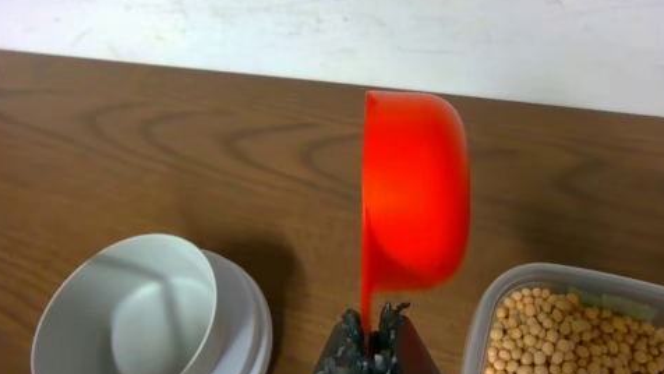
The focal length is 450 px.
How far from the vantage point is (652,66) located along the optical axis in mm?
372

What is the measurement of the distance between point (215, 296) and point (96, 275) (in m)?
0.102

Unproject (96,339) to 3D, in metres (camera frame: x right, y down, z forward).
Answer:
(-0.164, 0.107, 0.324)

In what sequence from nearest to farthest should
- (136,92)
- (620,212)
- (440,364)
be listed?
(440,364), (620,212), (136,92)

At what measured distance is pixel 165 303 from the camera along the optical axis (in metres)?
0.341

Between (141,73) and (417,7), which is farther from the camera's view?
(141,73)

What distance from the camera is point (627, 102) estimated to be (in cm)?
40.6

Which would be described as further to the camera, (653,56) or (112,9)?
(112,9)

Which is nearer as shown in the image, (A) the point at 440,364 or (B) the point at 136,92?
(A) the point at 440,364

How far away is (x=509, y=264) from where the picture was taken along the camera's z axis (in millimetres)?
348

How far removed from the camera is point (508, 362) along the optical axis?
0.812ft

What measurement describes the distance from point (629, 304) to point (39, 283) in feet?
1.561

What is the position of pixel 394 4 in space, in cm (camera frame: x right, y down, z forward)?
(5.8, -16.7, 41.4)

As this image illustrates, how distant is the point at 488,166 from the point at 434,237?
33.9cm

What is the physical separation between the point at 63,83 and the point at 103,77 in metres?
0.060

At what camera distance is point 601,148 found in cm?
39.6

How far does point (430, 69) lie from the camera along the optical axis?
0.457 meters

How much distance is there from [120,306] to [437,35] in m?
0.354

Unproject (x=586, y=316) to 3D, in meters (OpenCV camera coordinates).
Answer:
(0.152, 0.077, 0.258)

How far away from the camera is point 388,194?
0.095 meters

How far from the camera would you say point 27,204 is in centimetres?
49.5

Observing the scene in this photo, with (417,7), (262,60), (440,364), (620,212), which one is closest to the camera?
(440,364)

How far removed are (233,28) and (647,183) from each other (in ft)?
1.435
